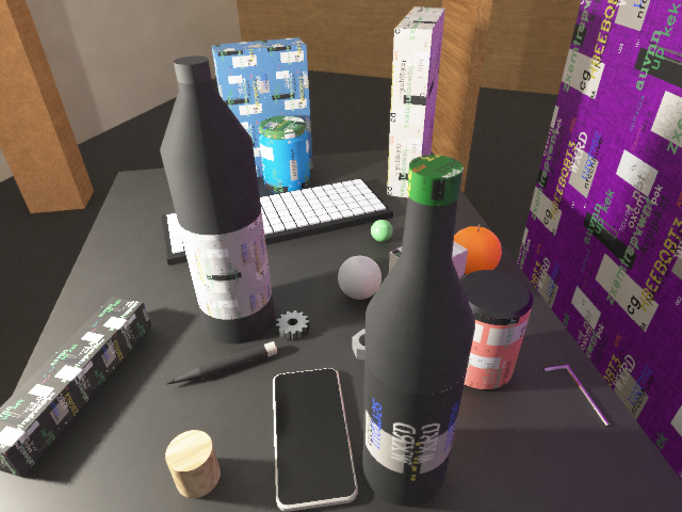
Query: which is nearer, point (x=620, y=188) or the can at (x=496, y=325)
Result: can at (x=496, y=325)
Query: Along the viewing direction, how far away is the phone at (x=311, y=442)? Measure in meters. Number only.
Result: 0.459
Query: I want to know how far point (x=166, y=381) is from the phone at (x=311, y=442). Measure in meters. Number only.
Result: 0.183
Query: Verify: the gear at (x=292, y=325) has smaller depth from the camera than the jar at (x=285, y=154).
Result: Yes
